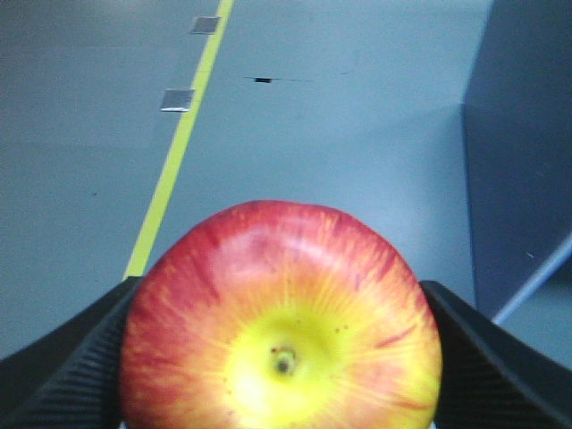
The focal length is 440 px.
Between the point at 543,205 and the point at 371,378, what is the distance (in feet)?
2.74

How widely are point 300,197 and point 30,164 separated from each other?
3.267 ft

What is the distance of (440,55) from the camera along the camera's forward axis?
163.3cm

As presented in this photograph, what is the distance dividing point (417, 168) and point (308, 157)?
35.0 centimetres

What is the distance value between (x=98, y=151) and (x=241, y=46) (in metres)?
0.70

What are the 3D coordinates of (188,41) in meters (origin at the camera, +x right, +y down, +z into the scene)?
(-0.406, -0.666, 1.864)

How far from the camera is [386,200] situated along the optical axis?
1.35 metres

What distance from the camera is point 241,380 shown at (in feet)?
0.29

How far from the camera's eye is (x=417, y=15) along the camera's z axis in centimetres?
176.5

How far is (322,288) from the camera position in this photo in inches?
3.73

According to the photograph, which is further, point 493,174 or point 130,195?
point 130,195

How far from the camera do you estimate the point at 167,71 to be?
1.78 meters

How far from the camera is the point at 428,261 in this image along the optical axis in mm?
1237

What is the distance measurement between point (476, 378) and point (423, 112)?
1518 millimetres

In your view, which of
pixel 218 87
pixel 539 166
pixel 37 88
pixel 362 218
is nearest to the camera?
pixel 539 166

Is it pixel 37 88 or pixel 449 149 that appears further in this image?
pixel 37 88

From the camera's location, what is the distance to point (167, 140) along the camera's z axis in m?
1.59

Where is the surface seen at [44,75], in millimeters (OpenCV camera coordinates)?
(-1004, -520, 1860)

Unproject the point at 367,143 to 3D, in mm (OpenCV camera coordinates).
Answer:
(275, -188, 1468)

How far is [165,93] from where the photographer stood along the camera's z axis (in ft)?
5.63

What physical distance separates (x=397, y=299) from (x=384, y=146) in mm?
1405

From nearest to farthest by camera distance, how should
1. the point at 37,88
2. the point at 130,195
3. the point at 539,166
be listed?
the point at 539,166, the point at 130,195, the point at 37,88

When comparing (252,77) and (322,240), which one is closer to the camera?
(322,240)
